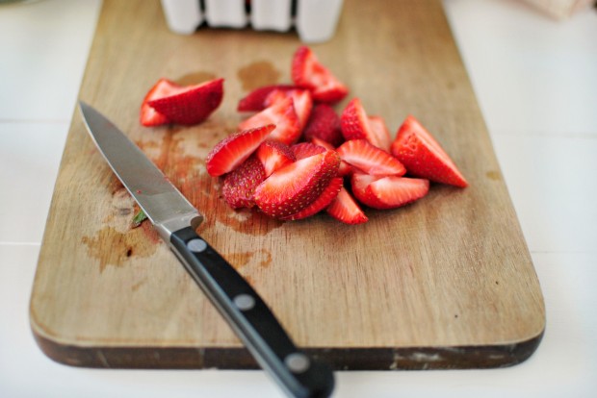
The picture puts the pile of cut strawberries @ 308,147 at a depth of 414 mm.
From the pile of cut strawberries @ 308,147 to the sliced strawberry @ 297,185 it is 27 mm.
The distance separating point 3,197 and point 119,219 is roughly 61 mm.
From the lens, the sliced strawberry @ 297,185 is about 393 mm away.
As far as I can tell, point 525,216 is 446 mm from the camera.
